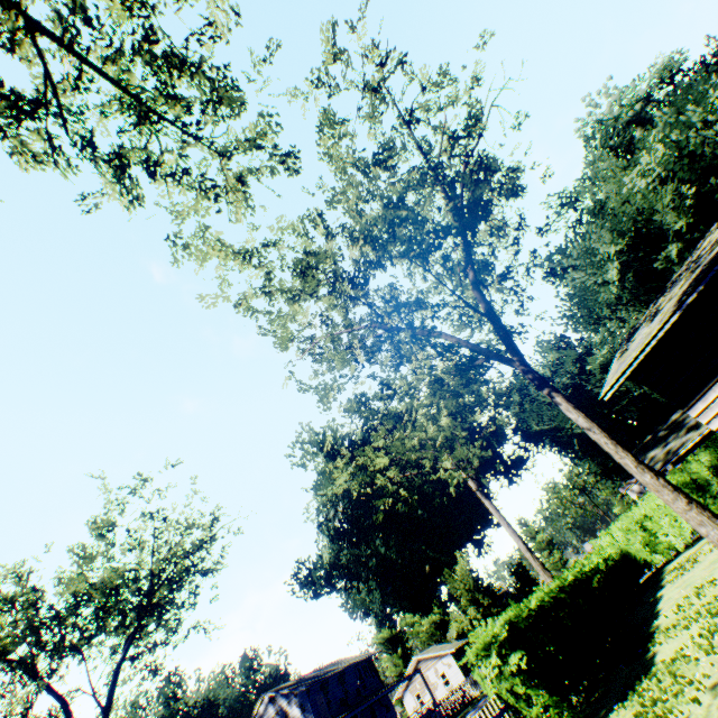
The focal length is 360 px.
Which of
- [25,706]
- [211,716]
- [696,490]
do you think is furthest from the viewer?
[211,716]

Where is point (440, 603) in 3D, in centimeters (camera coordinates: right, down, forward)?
(1292, 3876, 5703)

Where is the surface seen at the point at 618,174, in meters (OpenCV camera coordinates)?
(21.87, -15.54, 30.23)

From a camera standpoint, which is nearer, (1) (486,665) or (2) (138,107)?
(1) (486,665)

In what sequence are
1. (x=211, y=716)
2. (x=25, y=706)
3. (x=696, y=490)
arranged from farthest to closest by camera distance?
(x=211, y=716), (x=25, y=706), (x=696, y=490)

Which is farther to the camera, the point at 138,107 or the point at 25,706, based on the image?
the point at 25,706

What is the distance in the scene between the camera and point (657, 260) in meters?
24.8

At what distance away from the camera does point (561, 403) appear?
567 inches

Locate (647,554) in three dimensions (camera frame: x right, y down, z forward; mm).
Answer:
(16396, 11111, 20375)

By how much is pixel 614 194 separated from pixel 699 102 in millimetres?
11788

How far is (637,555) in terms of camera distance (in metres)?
20.7

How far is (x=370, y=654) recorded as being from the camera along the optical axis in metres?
38.9

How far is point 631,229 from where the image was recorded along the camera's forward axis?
2470 centimetres

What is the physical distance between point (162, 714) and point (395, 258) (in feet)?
375

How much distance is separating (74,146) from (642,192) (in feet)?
116

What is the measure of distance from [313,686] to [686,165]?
51.6 meters

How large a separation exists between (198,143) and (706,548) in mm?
25055

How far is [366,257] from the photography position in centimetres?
1288

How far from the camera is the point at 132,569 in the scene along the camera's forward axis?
29.8 m

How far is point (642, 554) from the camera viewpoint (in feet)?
67.7

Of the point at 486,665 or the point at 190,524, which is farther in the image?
the point at 190,524

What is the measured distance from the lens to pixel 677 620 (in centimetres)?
914

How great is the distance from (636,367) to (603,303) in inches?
925
